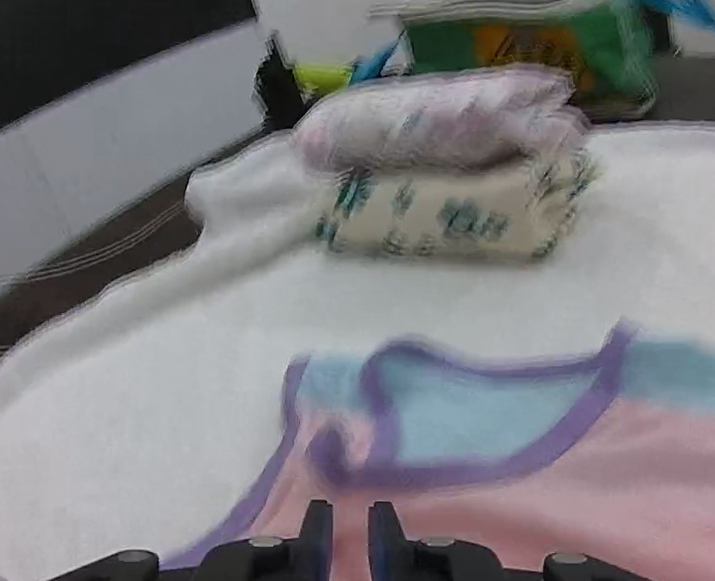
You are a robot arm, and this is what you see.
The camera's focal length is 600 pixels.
(1) How far off is the point at [656, 380] from whoever took this picture? Tell me briefly.
Solution: Roughly 22.8 centimeters.
(2) How far off is the point at [301, 260] from whoever took this picture? Tell me briefly.
Solution: Roughly 45.2 centimeters.
(3) How far off is the point at [700, 145] from whoever took this picture? Tell me briefly.
Solution: Roughly 43.7 centimeters.
